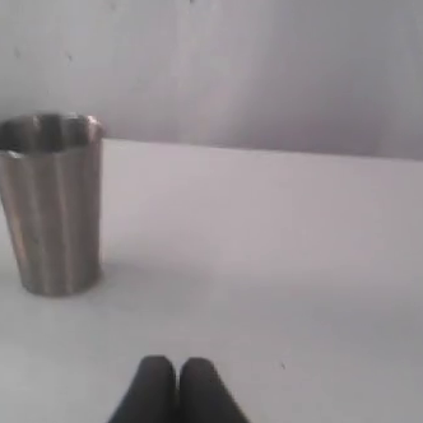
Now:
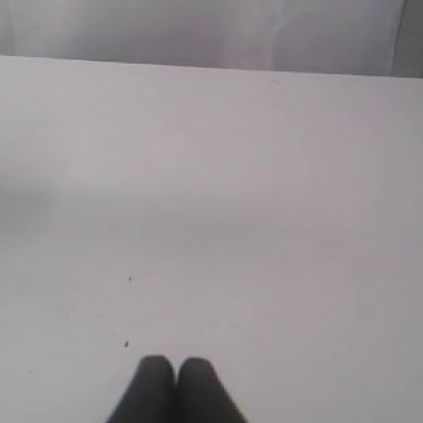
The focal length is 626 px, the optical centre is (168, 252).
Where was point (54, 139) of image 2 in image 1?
[212, 222]
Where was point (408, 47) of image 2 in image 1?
out of view
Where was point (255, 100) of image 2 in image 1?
[416, 190]
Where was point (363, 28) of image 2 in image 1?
out of view
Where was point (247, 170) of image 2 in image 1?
[406, 264]
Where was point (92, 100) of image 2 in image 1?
[249, 185]
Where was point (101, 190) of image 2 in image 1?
[255, 275]
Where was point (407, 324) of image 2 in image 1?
out of view
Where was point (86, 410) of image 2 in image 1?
out of view
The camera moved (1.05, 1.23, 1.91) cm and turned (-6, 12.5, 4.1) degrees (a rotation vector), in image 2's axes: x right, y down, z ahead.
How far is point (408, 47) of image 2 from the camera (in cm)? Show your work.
Same point in image 1: out of view, so can't triangulate
Depth ≈ 73.3 cm
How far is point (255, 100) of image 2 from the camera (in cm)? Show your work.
Same point in image 1: (416, 190)
Lens distortion: small
With the camera's turn undone = (416, 190) rotated by (6, -12.5, -4.1) degrees = (264, 116)
Shift in y = 116 − 100 = 16 px
Pixels from centre = 116 − 252 = -136 px
Depth = (focal length × move down − pixels from centre × move ahead) / shift = (626 × 1.23 − (-136) × 1.91) / 16 = (769.98 − (-259.76)) / 16 = 1029.74 / 16 = 64.4 cm
